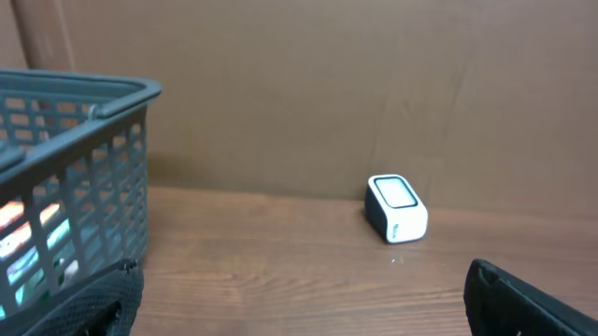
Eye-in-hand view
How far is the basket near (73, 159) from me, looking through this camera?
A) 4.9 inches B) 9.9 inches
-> B
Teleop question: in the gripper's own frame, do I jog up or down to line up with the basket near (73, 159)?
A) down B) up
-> A
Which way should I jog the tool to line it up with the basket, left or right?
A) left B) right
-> A
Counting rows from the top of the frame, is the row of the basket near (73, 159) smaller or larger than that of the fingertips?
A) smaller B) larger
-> A
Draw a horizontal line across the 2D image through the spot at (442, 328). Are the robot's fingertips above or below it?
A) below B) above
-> B
